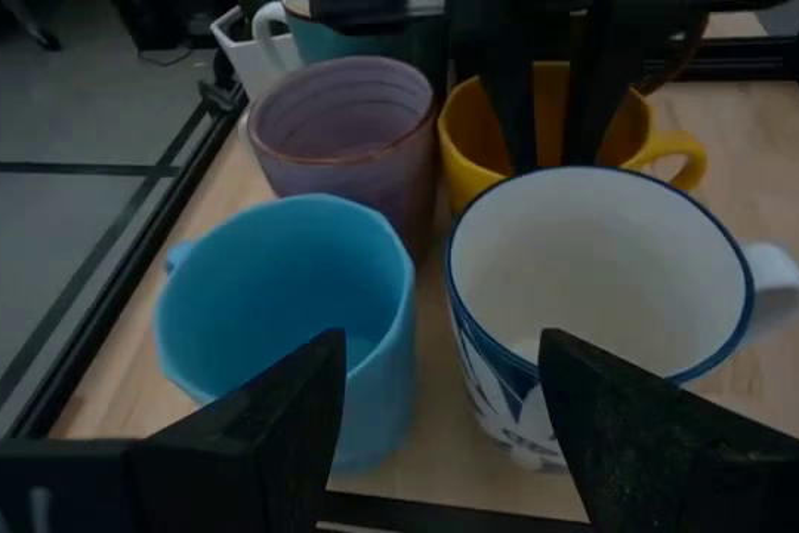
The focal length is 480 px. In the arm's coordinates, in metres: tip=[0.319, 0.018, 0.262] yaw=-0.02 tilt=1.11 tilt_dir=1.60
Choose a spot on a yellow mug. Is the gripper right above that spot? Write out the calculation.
Yellow mug: pixel (468, 171)
Going straight down, the gripper lands at: (462, 508)
Gap right in the image: about 0.012 m
Gap up in the image: about 0.106 m
Image right, in the arm's axes = (cos(yaw), sin(yaw)) = (cos(-0.02), sin(-0.02)) = (1.000, -0.020)
Image up, in the arm's axes = (-sin(yaw), cos(yaw)) = (0.020, 1.000)
Move = gap right * image right + gap up * image up = 0.012 * (1.000, -0.020) + 0.106 * (0.020, 1.000) = (0.014, 0.106) m
New position = tip + move = (0.319, 0.018) + (0.014, 0.106) = (0.333, 0.124) m
Length of the move = sqrt(0.014^2 + 0.106^2) = 0.107 m
Lined up (within 0.02 m)? 0.107 >= 0.02, so no
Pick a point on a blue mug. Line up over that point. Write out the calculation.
Blue mug: pixel (301, 271)
Going straight down, the gripper lands at: (462, 508)
Gap right in the image: about -0.062 m
Gap up in the image: about 0.078 m
Image right, in the arm's axes = (cos(yaw), sin(yaw)) = (cos(-0.02), sin(-0.02)) = (1.000, -0.020)
Image up, in the arm's axes = (-sin(yaw), cos(yaw)) = (0.020, 1.000)
Move = gap right * image right + gap up * image up = -0.062 * (1.000, -0.020) + 0.078 * (0.020, 1.000) = (-0.060, 0.079) m
New position = tip + move = (0.319, 0.018) + (-0.060, 0.079) = (0.259, 0.097) m
Length of the move = sqrt((-0.060)^2 + 0.079^2) = 0.099 m
Lined up already (within 0.02 m)? 0.099 >= 0.02, so no
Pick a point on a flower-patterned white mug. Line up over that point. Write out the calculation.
Flower-patterned white mug: pixel (592, 253)
Going straight down, the gripper lands at: (462, 508)
Gap right in the image: about 0.053 m
Gap up in the image: about 0.062 m
Image right, in the arm's axes = (cos(yaw), sin(yaw)) = (cos(-0.02), sin(-0.02)) = (1.000, -0.020)
Image up, in the arm's axes = (-sin(yaw), cos(yaw)) = (0.020, 1.000)
Move = gap right * image right + gap up * image up = 0.053 * (1.000, -0.020) + 0.062 * (0.020, 1.000) = (0.054, 0.061) m
New position = tip + move = (0.319, 0.018) + (0.054, 0.061) = (0.373, 0.079) m
Length of the move = sqrt(0.054^2 + 0.061^2) = 0.081 m
Lined up already (within 0.02 m)? 0.081 >= 0.02, so no
